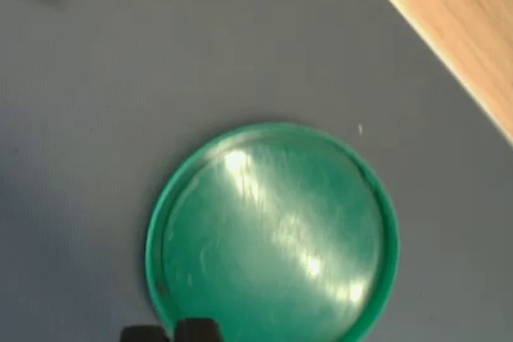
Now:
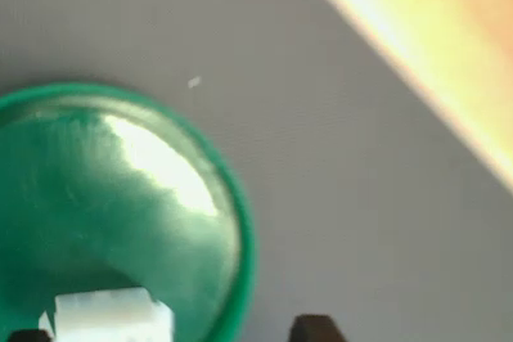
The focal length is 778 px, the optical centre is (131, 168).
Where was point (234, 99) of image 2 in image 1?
[381, 142]
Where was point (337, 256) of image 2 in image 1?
[443, 255]
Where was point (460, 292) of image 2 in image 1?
out of view
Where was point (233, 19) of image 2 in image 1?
[384, 90]
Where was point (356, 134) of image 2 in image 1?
[460, 170]
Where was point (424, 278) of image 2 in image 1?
[503, 275]
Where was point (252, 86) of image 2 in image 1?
[393, 134]
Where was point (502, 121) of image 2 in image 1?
out of view
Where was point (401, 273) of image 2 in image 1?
[487, 270]
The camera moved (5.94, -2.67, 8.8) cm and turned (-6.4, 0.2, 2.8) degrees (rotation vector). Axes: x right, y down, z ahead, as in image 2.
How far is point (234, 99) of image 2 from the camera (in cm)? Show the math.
In image 1: (381, 142)
Lens distortion: small
Corrected for the turn = (381, 142) rotated by (6.4, -0.2, -2.8) degrees = (377, 42)
Shift in x = 377 - 234 = 143 px
Pixels from centre = 377 - 131 = 246 px
Depth = (focal length * move right - pixels from centre * move ahead) / shift = (778 * 5.94 - 246 * 8.8) / 143 = (4621.32 - 2164.8) / 143 = 2456.52 / 143 = 17.2 cm
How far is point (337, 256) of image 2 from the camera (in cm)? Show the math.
In image 1: (443, 255)
Lens distortion: small
Corrected for the turn = (443, 255) rotated by (6.4, -0.2, -2.8) degrees = (440, 153)
Shift in x = 440 - 337 = 103 px
Pixels from centre = 440 - 131 = 309 px
Depth = (focal length * move right - pixels from centre * move ahead) / shift = (778 * 5.94 - 309 * 8.8) / 103 = (4621.32 - 2719.2) / 103 = 1902.12 / 103 = 18.5 cm
